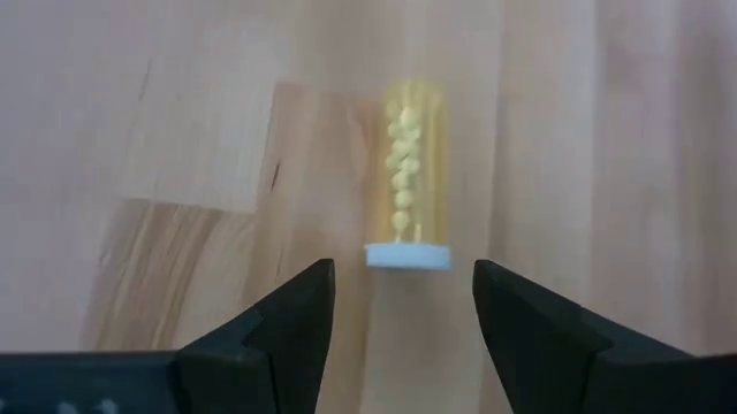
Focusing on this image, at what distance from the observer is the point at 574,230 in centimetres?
15.1

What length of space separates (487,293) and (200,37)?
0.406ft

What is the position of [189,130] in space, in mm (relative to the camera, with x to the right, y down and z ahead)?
(-60, -27, 123)

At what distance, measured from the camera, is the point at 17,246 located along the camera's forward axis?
0.11 m

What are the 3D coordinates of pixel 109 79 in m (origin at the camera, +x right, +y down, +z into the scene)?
(-0.084, -0.042, 0.119)

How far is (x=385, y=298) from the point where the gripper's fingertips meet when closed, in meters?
0.03

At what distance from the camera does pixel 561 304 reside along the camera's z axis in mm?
76

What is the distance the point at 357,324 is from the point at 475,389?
49 millimetres

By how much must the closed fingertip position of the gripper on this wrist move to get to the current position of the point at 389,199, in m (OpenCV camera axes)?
(-0.004, -0.023, 0.025)

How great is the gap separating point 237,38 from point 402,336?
0.12m

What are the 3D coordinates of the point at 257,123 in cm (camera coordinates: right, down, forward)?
(-3.9, -3.0, 12.8)

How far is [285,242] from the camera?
0.411 ft

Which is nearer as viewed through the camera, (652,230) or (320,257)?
(320,257)

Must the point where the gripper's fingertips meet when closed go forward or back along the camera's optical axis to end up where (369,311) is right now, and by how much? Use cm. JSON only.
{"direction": "forward", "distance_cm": 1.9}

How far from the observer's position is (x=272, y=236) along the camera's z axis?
12.4 centimetres

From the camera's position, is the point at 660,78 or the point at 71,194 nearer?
the point at 71,194

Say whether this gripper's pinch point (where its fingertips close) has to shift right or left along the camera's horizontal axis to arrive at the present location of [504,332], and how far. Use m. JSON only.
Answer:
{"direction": "right", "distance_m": 0.021}

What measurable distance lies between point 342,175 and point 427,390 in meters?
0.08

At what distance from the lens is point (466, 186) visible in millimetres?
143

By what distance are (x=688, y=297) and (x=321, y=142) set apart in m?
0.17

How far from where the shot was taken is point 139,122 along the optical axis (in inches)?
4.70

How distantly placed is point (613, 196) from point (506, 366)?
0.358ft

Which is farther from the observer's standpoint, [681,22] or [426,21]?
[681,22]

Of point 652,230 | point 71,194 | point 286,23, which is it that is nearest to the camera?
point 71,194

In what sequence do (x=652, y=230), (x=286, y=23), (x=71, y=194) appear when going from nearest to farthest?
(x=71, y=194) < (x=286, y=23) < (x=652, y=230)

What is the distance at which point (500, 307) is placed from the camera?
8.7cm

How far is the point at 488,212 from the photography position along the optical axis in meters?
0.14
